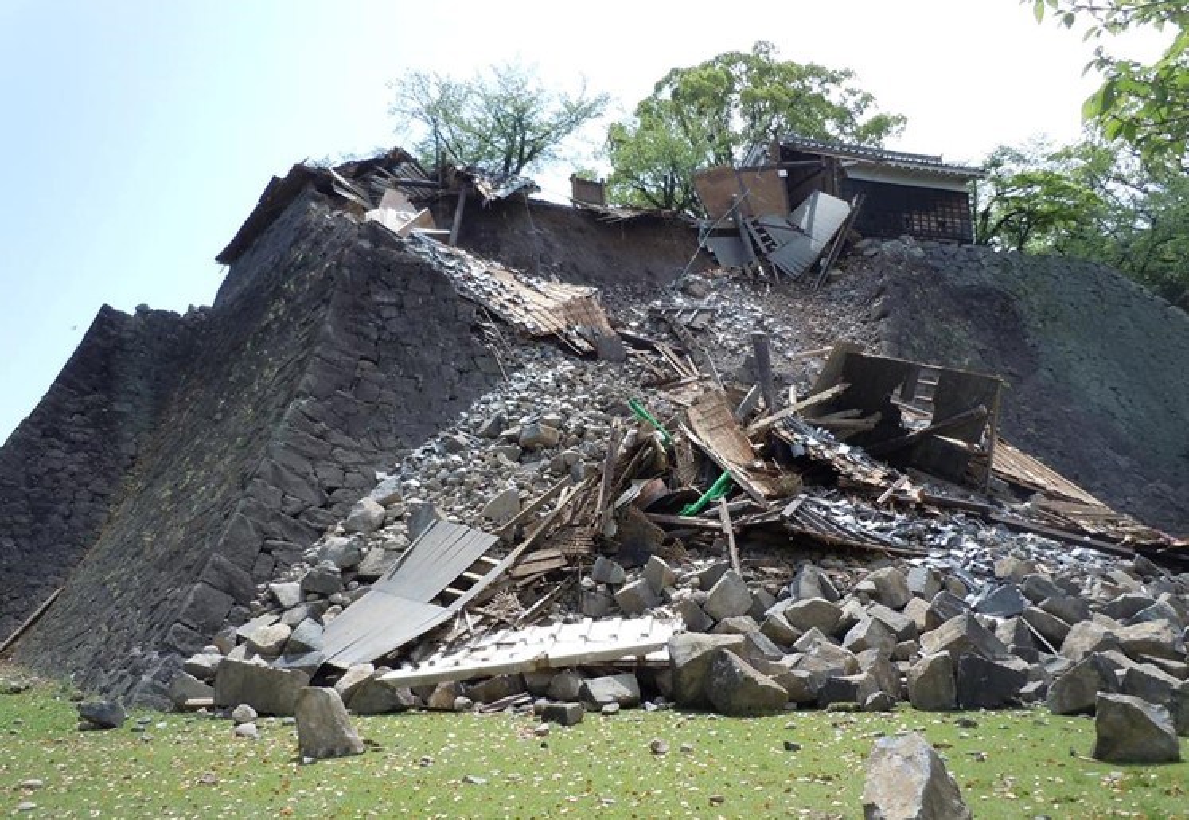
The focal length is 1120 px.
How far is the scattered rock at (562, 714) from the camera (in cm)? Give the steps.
Endpoints: (540, 715), (584, 713)
Physical size ≈ 39.1 cm
Size in the image = √((584 - 540)² + (715 - 713)²) = 44 px
Distance from the camera = focal length · physical size / size in the image = 1120 · 39.1 / 44 = 995.3 cm
